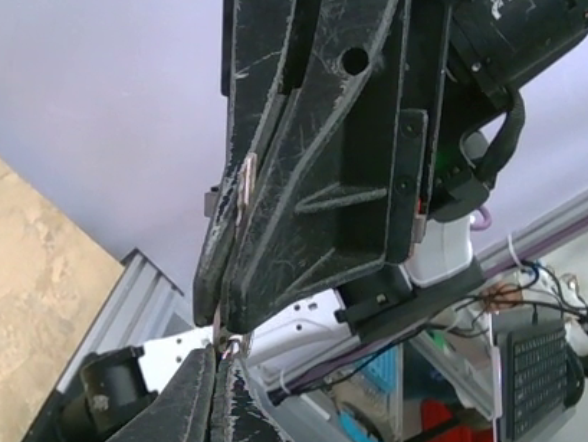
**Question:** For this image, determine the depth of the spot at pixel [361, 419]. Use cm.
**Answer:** 110.0 centimeters.

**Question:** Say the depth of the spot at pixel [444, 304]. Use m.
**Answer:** 0.561 meters.

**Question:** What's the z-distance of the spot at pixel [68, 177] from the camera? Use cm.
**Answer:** 83.9 centimeters.

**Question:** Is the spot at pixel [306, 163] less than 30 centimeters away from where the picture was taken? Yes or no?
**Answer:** Yes.

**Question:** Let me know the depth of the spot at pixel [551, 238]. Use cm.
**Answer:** 74.2 centimeters.

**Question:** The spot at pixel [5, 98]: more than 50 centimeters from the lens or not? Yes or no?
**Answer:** Yes.

